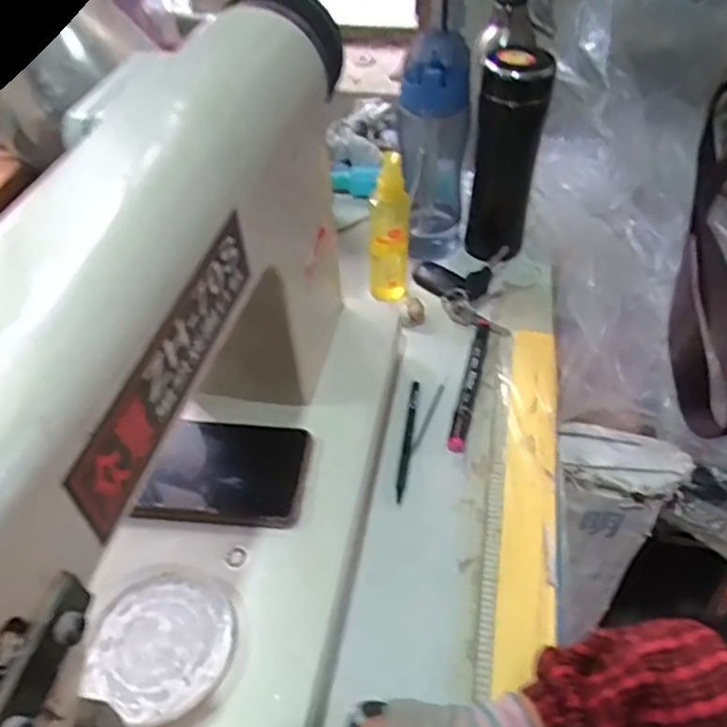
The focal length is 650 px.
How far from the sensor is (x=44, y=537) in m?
0.210

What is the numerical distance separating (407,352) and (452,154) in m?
0.220

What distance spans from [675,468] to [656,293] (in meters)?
0.174

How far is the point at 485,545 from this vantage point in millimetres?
484

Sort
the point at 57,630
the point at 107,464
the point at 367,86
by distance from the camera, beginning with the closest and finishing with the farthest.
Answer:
the point at 57,630
the point at 107,464
the point at 367,86

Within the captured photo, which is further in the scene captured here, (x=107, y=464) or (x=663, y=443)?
(x=663, y=443)

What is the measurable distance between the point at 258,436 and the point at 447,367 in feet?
0.684

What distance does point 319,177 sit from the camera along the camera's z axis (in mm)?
472

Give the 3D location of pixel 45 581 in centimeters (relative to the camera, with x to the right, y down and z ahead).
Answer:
(-10.5, 7.2, 21.3)

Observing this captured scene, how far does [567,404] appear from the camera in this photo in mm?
617

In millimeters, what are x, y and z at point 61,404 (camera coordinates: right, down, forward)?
(-100, 13, 214)

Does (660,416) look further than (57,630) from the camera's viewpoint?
Yes

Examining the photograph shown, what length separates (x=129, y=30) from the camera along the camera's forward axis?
82.3cm

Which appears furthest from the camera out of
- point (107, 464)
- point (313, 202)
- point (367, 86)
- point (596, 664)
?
point (367, 86)

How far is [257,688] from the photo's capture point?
1.201ft

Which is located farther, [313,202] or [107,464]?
[313,202]

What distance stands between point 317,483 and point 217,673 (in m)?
0.137

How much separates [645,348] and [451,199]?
10.26 inches

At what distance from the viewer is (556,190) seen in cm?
68.6

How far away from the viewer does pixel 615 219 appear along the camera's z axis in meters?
0.681

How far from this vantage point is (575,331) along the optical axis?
607mm

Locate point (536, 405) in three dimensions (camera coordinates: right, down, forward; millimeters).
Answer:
(153, 37, 571)

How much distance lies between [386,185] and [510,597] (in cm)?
36.5
